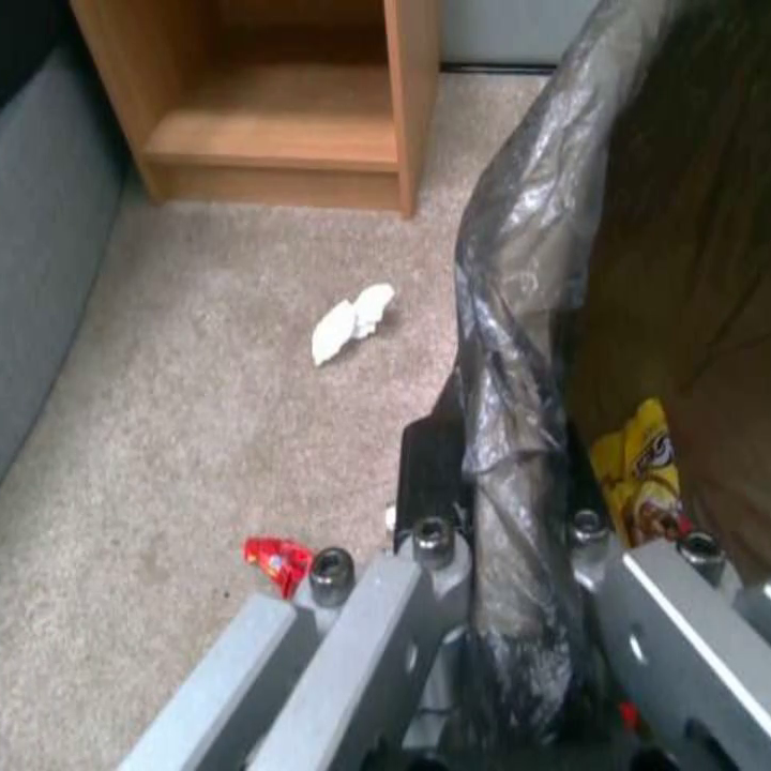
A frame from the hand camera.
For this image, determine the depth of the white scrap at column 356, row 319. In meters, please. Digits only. 0.654
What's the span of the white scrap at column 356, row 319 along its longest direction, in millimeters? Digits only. 111
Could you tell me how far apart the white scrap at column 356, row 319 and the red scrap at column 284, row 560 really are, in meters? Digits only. 0.244
